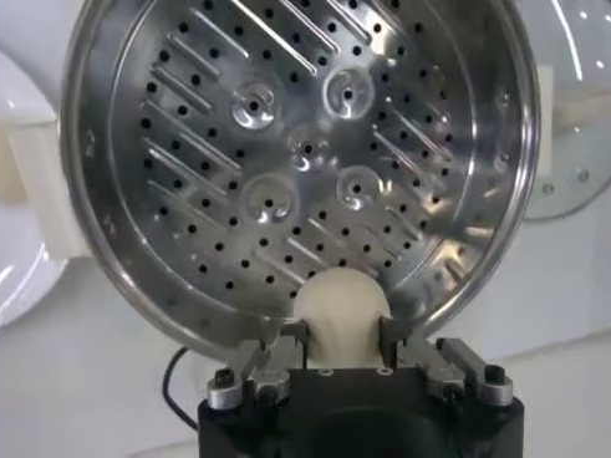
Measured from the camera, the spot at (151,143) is 12 inches away.
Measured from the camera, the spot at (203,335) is 11 inches away.
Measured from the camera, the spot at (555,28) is 19 inches away.
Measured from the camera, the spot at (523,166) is 11 inches away.
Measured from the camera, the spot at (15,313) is 17 inches away.
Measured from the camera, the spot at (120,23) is 10 inches away.
